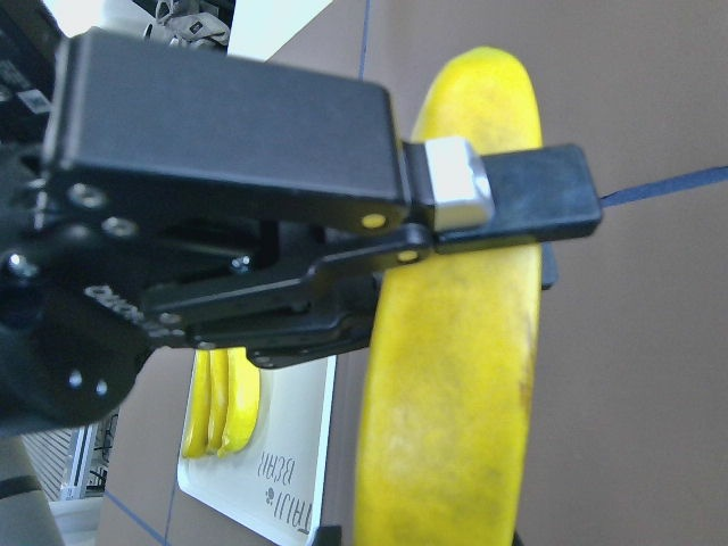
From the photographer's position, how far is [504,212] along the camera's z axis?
117mm

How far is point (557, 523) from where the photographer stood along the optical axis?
0.335 metres

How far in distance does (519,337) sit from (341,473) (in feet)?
1.450

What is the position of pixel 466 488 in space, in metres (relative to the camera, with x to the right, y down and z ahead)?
(0.021, 0.046, 0.111)

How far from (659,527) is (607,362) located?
0.095 meters

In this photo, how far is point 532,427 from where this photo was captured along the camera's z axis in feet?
1.191

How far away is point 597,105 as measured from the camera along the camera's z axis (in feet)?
1.238

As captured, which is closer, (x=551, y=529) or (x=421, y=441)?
(x=421, y=441)

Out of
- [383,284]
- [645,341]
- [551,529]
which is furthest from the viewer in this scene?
[551,529]

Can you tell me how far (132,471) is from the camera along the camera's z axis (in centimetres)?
99.9

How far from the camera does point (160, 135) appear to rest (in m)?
0.090

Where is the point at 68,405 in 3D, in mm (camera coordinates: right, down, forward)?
(-74, 33, 130)

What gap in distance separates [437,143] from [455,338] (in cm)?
4.4

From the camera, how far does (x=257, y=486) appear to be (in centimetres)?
63.1

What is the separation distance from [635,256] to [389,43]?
1.326ft

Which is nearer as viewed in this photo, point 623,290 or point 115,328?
point 115,328

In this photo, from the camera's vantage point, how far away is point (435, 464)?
0.368 ft

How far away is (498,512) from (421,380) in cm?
3.1

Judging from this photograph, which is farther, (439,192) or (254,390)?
(254,390)

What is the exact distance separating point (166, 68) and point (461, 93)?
73 mm

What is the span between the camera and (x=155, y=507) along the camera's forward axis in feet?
2.860

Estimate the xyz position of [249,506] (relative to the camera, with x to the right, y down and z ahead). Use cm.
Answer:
(-14.0, 28.4, 63.4)

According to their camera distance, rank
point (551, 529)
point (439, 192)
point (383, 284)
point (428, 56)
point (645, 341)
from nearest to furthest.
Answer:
point (439, 192)
point (383, 284)
point (645, 341)
point (551, 529)
point (428, 56)
